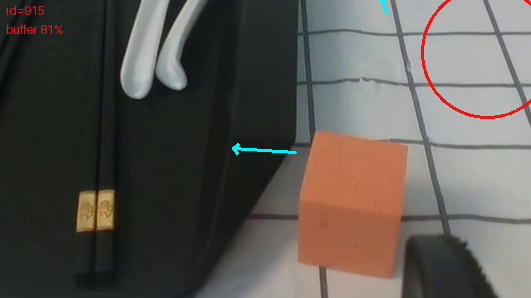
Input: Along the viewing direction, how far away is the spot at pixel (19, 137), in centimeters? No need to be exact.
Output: 34 cm.
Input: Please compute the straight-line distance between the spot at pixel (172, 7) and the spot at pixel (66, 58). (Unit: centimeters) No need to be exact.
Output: 6 cm.
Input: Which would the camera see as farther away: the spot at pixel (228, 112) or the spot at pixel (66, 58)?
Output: The spot at pixel (66, 58).
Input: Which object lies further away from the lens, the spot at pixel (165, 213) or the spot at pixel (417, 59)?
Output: The spot at pixel (417, 59).
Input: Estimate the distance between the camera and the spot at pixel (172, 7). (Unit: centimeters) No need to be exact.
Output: 40 cm.
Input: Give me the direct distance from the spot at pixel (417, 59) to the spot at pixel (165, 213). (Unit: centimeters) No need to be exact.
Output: 15 cm.
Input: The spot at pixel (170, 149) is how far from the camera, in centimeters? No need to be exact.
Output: 33 cm.
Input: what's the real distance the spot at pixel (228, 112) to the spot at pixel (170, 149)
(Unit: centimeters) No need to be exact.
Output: 3 cm.
